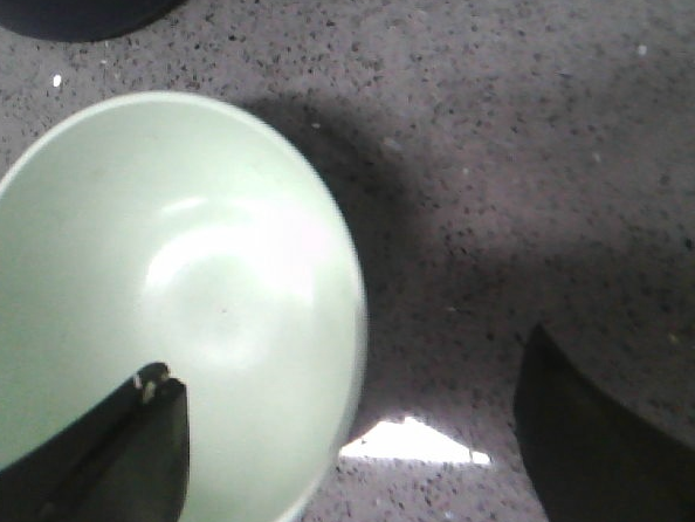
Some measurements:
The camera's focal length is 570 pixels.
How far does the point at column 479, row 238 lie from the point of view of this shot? 20 cm
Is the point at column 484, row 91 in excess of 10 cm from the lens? Yes
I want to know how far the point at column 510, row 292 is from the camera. 20 cm
